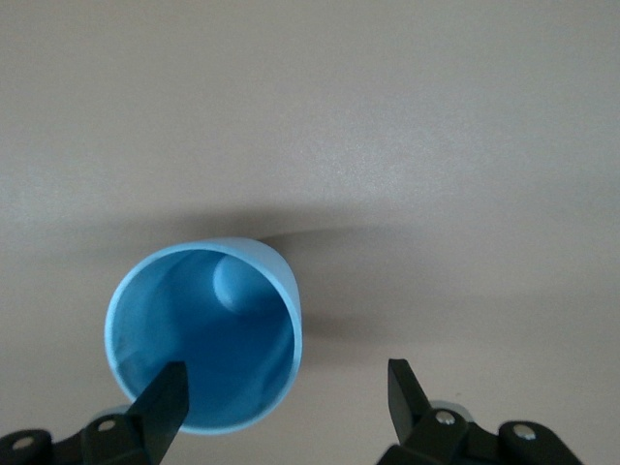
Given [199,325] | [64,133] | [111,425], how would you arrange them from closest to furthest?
[111,425]
[199,325]
[64,133]

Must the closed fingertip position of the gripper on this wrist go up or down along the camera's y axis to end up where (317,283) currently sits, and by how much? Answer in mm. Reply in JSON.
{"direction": "up", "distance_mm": 27}

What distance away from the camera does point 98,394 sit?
262 mm

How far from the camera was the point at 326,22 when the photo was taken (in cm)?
23.7

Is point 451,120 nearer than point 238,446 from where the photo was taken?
Yes

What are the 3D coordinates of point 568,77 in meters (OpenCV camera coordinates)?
(0.164, -0.100, 0.237)

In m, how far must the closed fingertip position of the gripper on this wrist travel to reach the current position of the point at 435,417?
0.07

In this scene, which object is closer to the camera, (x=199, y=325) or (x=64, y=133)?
(x=199, y=325)

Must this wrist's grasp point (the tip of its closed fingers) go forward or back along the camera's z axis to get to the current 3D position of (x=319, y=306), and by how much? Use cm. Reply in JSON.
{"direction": "forward", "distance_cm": 9.1}

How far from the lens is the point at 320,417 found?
0.26m

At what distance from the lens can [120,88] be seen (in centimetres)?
24.2

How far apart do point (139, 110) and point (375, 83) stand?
0.505 feet

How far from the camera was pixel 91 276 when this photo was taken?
0.26 m

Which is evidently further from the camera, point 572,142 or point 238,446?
point 238,446

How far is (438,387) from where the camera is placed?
258 millimetres

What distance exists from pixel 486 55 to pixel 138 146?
0.765 feet

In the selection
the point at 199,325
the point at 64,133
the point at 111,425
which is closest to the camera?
the point at 111,425

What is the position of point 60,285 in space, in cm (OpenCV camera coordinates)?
(-17.3, 3.5, 25.5)

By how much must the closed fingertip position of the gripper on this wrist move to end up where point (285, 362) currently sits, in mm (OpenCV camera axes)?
(-2, 3, 18)

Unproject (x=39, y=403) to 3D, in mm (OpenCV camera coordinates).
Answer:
(-194, 120, 264)

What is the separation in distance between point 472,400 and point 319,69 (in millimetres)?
247

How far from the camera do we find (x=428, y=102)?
24.0 cm

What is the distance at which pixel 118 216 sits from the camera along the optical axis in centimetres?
25.0

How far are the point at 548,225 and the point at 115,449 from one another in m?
0.26

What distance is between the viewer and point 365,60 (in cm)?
23.9

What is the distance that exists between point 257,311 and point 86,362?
4.98 inches

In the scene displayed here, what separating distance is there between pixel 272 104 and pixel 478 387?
0.24 m
